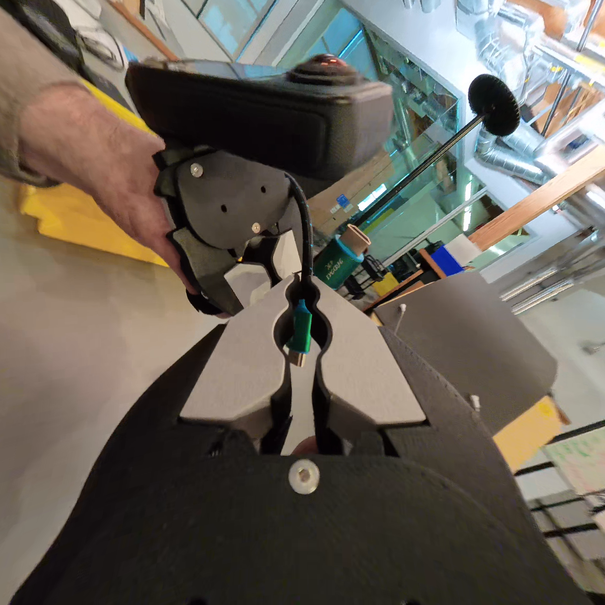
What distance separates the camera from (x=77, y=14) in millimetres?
754

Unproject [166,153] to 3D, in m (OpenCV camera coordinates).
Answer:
(-0.062, -0.067, 0.115)

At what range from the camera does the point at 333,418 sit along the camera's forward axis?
7.1 centimetres

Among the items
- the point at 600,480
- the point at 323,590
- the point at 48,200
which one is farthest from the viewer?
the point at 600,480

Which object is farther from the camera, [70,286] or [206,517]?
[70,286]

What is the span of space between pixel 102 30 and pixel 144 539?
1.317 m

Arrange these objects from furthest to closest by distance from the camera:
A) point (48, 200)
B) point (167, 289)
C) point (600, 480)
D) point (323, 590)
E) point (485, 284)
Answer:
point (600, 480)
point (485, 284)
point (167, 289)
point (48, 200)
point (323, 590)

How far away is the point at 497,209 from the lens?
402.6cm

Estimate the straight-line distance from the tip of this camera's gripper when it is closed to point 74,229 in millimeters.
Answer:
302

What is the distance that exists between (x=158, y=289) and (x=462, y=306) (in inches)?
23.47

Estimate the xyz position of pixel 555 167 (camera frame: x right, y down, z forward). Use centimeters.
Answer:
(237.5, -126.7, 238.7)

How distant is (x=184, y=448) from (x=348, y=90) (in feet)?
0.339

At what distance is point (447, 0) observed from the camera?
9.381ft

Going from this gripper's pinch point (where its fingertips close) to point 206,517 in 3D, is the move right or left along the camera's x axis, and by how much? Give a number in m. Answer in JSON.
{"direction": "left", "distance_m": 0.017}

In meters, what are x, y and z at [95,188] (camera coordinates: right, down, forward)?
(-0.116, -0.064, 0.143)

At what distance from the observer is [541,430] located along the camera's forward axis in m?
0.447

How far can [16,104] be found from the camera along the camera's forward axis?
0.428ft

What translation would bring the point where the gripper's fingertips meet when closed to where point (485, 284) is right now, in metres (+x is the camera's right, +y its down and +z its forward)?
(0.476, -0.032, 0.510)

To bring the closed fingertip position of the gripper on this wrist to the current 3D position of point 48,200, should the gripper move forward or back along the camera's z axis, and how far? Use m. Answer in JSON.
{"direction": "forward", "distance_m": 0.101}

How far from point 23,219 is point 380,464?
0.413m

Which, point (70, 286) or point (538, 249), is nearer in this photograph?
point (70, 286)

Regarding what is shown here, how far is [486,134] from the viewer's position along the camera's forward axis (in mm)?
2921

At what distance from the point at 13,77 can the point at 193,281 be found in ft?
0.436

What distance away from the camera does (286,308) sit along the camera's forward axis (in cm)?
10.4

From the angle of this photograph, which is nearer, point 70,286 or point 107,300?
point 70,286

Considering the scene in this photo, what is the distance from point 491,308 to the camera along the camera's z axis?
60.2 centimetres

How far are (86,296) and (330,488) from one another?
13.29 inches
